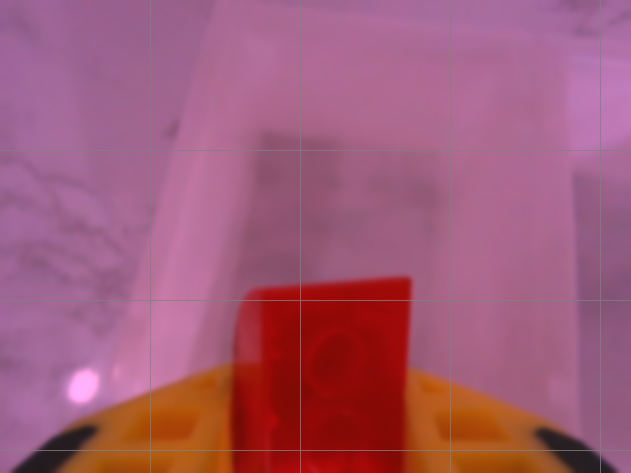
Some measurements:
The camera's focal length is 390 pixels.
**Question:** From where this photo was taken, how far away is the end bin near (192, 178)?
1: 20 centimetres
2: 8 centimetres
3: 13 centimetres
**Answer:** 3

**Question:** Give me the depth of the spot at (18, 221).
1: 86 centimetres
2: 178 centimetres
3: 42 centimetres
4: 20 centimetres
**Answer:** 4

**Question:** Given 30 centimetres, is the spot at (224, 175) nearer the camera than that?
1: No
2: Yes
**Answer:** 2

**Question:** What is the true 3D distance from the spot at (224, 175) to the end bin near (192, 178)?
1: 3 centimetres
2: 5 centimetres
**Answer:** 1

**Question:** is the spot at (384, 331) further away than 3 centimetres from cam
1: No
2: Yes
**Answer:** 2

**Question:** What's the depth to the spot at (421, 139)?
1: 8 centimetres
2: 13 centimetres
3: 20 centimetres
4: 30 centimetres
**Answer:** 3

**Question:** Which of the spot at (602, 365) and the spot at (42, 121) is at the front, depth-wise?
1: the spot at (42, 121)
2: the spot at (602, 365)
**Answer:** 2

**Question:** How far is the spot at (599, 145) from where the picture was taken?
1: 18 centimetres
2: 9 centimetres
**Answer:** 1

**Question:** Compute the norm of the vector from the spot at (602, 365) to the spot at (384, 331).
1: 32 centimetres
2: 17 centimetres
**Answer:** 2

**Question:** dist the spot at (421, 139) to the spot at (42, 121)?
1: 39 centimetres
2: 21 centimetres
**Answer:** 2

